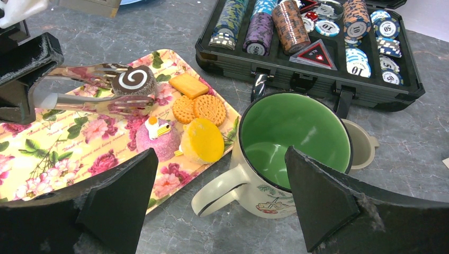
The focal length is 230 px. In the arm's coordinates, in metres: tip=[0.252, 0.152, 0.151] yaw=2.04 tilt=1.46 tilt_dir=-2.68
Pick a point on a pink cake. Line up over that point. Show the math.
Pink cake: at (165, 144)
Going straight down, the gripper lands at: (218, 179)
Offset right in the image ~ -0.061 m
Offset up in the image ~ 0.065 m
Image right, in the arm's axes = (cos(yaw), sin(yaw)) = (cos(2.04), sin(2.04)) = (-0.452, 0.892)
Image up, in the arm's axes = (-sin(yaw), cos(yaw)) = (-0.892, -0.452)
Move = offset right * image right + offset up * image up = -0.061 * (-0.452, 0.892) + 0.065 * (-0.892, -0.452) = (-0.030, -0.084) m
Target = tip + move = (0.252, 0.152) + (-0.030, -0.084) = (0.222, 0.068) m
Length of the move = sqrt((-0.030)**2 + (-0.084)**2) = 0.089 m
Lined up before moving (within 0.02 m)? 0.089 >= 0.02, so no
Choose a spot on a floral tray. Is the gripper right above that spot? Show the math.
Floral tray: at (60, 150)
Going straight down, the gripper lands at: (218, 179)
Offset right in the image ~ -0.200 m
Offset up in the image ~ 0.064 m
Image right, in the arm's axes = (cos(yaw), sin(yaw)) = (cos(2.04), sin(2.04)) = (-0.452, 0.892)
Image up, in the arm's axes = (-sin(yaw), cos(yaw)) = (-0.892, -0.452)
Move = offset right * image right + offset up * image up = -0.200 * (-0.452, 0.892) + 0.064 * (-0.892, -0.452) = (0.033, -0.207) m
Target = tip + move = (0.252, 0.152) + (0.033, -0.207) = (0.285, -0.055) m
Length of the move = sqrt(0.033**2 + (-0.207)**2) = 0.210 m
Lined up (within 0.02 m)? 0.210 >= 0.02, so no
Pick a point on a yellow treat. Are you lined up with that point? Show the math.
Yellow treat: at (187, 84)
Going straight down, the gripper lands at: (218, 179)
Offset right in the image ~ -0.045 m
Offset up in the image ~ 0.168 m
Image right, in the arm's axes = (cos(yaw), sin(yaw)) = (cos(2.04), sin(2.04)) = (-0.452, 0.892)
Image up, in the arm's axes = (-sin(yaw), cos(yaw)) = (-0.892, -0.452)
Move = offset right * image right + offset up * image up = -0.045 * (-0.452, 0.892) + 0.168 * (-0.892, -0.452) = (-0.130, -0.116) m
Target = tip + move = (0.252, 0.152) + (-0.130, -0.116) = (0.122, 0.036) m
Length of the move = sqrt((-0.130)**2 + (-0.116)**2) = 0.174 m
Lined up (within 0.02 m)? 0.174 >= 0.02, so no
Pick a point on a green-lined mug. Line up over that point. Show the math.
Green-lined mug: at (286, 120)
Going straight down, the gripper lands at: (218, 179)
Offset right in the image ~ 0.075 m
Offset up in the image ~ 0.077 m
Image right, in the arm's axes = (cos(yaw), sin(yaw)) = (cos(2.04), sin(2.04)) = (-0.452, 0.892)
Image up, in the arm's axes = (-sin(yaw), cos(yaw)) = (-0.892, -0.452)
Move = offset right * image right + offset up * image up = 0.075 * (-0.452, 0.892) + 0.077 * (-0.892, -0.452) = (-0.103, 0.032) m
Target = tip + move = (0.252, 0.152) + (-0.103, 0.032) = (0.149, 0.184) m
Length of the move = sqrt((-0.103)**2 + 0.032**2) = 0.108 m
Lined up before moving (within 0.02 m)? 0.108 >= 0.02, so no
